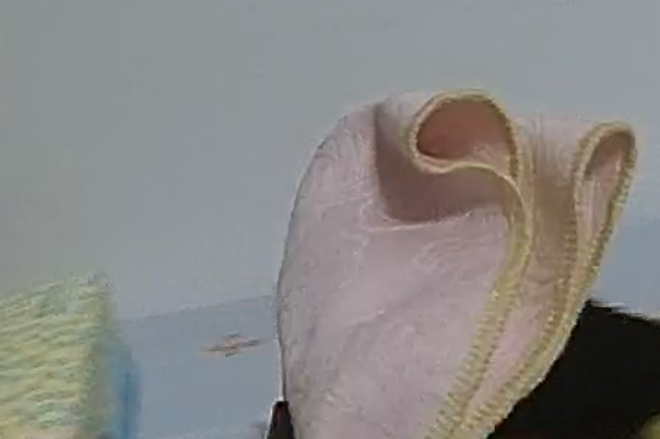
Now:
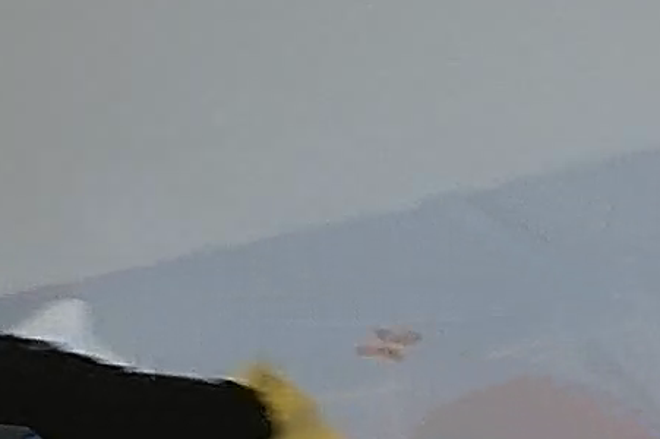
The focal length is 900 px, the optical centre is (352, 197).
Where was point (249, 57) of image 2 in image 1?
[597, 69]
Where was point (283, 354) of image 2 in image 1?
hidden
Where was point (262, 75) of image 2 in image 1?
[607, 85]
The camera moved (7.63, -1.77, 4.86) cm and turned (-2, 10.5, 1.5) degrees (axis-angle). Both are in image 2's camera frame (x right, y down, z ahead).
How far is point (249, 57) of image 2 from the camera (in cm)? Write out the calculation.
In image 1: (597, 69)
Lens distortion: too large to triangulate
Estimated depth: about 35.3 cm
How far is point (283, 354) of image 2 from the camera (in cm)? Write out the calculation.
In image 1: hidden, so can't triangulate
Estimated depth: about 30.5 cm
